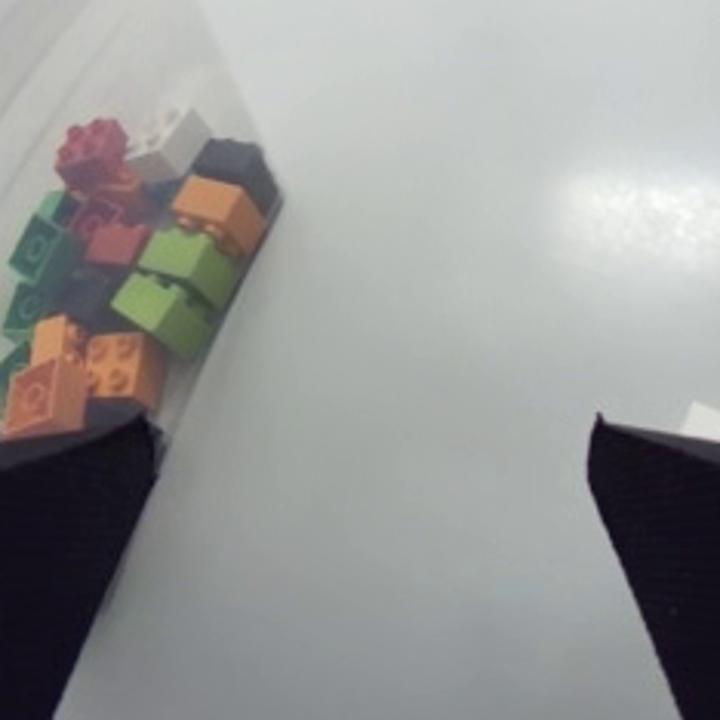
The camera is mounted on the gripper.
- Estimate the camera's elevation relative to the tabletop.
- 0.24 m
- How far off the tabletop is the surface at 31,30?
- 0.17 m
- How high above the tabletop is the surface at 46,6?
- 0.17 m
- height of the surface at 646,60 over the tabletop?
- 0.00 m
